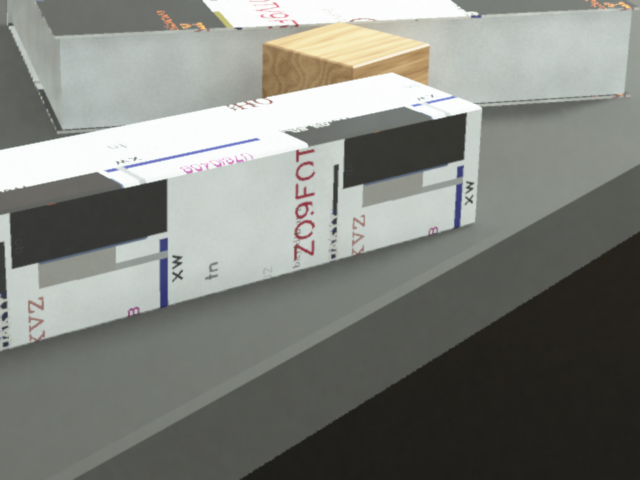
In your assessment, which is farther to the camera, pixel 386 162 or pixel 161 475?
pixel 386 162

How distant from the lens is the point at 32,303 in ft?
1.445

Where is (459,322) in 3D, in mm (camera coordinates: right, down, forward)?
(41, 24, 515)

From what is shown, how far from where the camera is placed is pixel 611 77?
653 millimetres

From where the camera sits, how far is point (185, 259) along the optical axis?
1.529 feet

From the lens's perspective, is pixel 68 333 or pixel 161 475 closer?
pixel 161 475

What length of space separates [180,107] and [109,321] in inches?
6.58

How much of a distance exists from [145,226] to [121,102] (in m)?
0.157

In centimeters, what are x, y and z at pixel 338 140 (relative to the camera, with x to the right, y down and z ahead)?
(0.5, -2.8, 48.6)

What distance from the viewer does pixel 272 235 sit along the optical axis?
482 mm

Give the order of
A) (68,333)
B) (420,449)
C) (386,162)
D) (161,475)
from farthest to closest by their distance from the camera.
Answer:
(420,449) → (386,162) → (68,333) → (161,475)

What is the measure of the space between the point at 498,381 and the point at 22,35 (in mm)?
768

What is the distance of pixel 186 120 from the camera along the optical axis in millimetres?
496

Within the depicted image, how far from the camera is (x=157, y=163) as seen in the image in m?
0.462

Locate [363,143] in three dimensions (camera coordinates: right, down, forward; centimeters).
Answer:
(1.2, -2.7, 49.2)

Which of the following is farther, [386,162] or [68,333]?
[386,162]

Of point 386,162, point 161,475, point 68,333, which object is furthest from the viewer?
point 386,162

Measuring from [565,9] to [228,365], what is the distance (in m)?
0.258

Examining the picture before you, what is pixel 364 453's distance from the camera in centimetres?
150.1

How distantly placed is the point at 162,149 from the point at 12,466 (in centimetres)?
11.7

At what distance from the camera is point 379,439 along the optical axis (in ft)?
4.876

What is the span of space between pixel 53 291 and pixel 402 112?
0.403 ft

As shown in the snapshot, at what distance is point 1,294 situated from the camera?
434 millimetres
